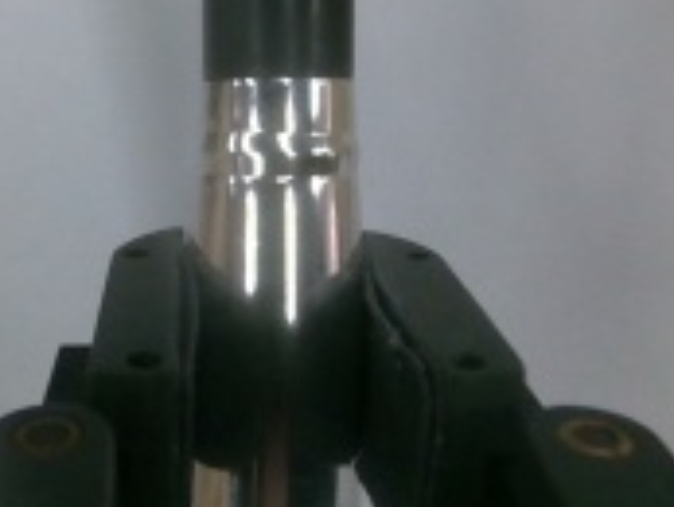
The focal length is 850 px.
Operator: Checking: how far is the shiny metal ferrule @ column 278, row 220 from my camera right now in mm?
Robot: 75
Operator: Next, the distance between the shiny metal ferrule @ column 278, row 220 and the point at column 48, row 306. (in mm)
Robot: 110
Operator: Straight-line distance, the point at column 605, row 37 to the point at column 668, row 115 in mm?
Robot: 20
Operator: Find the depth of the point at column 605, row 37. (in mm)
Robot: 185
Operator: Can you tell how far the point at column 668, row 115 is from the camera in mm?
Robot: 183
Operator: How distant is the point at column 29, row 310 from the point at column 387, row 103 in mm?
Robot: 86
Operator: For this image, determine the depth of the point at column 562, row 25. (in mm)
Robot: 185
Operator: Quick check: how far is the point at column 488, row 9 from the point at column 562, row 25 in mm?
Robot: 15
